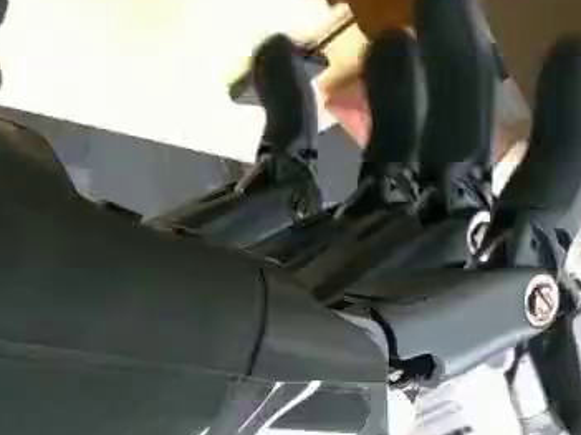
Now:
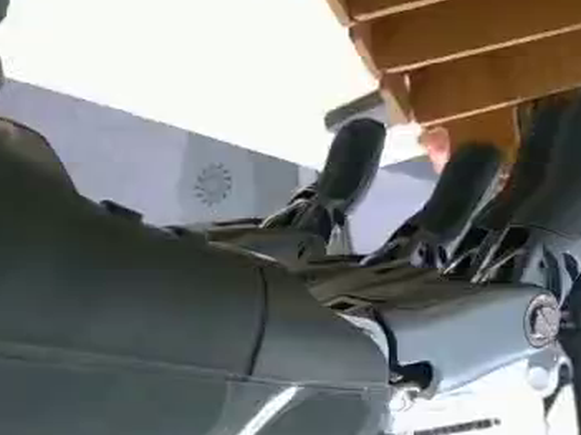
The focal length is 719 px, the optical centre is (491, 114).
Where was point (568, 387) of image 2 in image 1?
[526, 359]
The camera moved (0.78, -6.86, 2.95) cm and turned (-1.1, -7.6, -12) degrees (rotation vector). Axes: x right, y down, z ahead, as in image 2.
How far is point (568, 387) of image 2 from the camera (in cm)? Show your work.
Same point in image 1: (526, 359)
Lens distortion: small
With the camera's turn undone = (526, 359) rotated by (1.1, 7.6, 12) degrees = (571, 358)
Disparity in y = 358 − 387 = -29 px
Pixels from centre = 358 − 114 = 244 px
Depth = (focal length × move down − pixels from centre × move ahead) ÷ disparity = (719 × (-6.86) − 244 × 2.95) ÷ (-29) = (-4932.34 − 719.8) ÷ (-29) = -5652.14 ÷ (-29) = 194.9 cm
